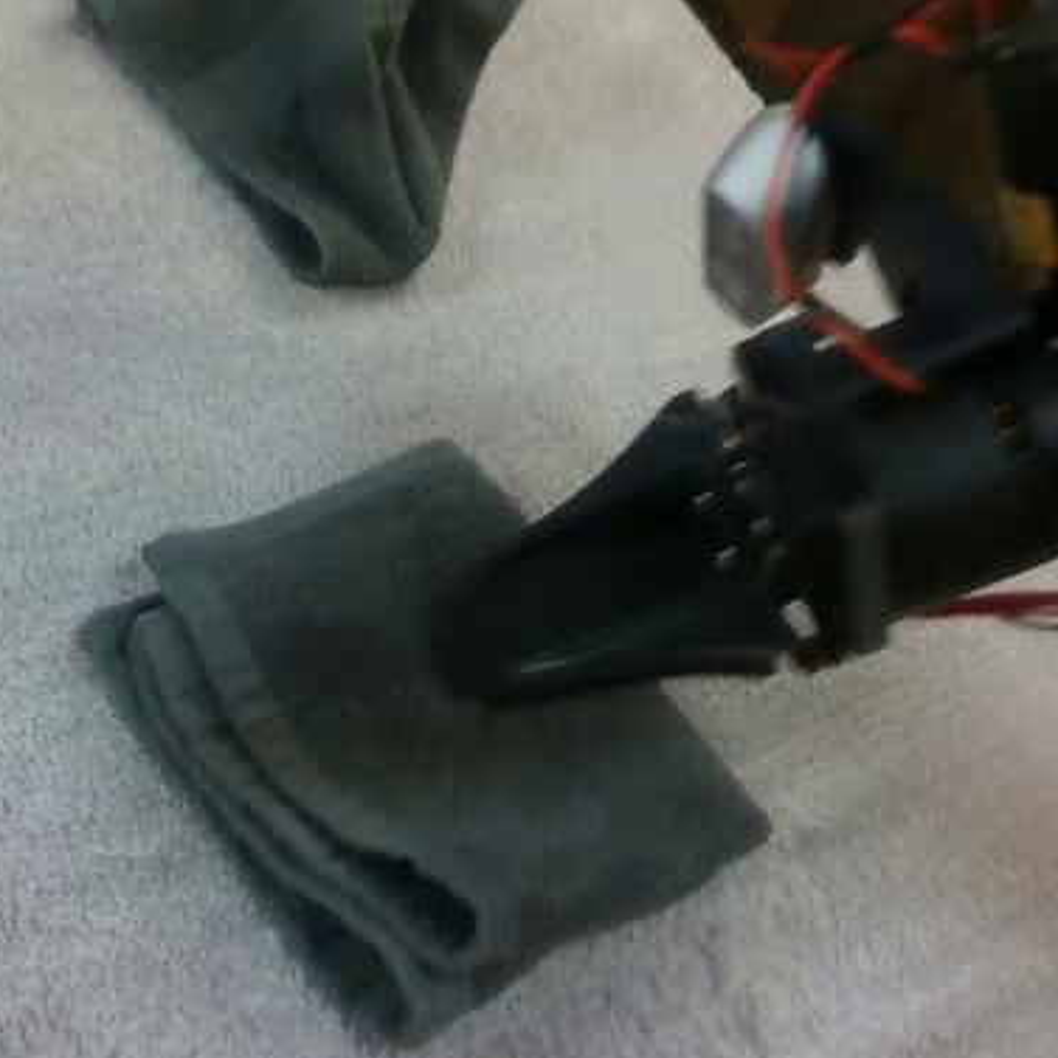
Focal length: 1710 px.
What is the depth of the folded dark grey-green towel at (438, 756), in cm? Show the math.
Real size: about 13.0 cm
Opposite edges: (259, 518), (575, 938)
Size in pixels = sqrt((575 - 259)^2 + (938 - 518)^2) = 526 px
Depth = focal length * real size / size in pixels = 1710 * 13.0 / 526 = 42.3 cm
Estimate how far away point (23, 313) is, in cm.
43.8
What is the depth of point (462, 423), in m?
0.487
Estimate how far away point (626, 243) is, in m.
0.564
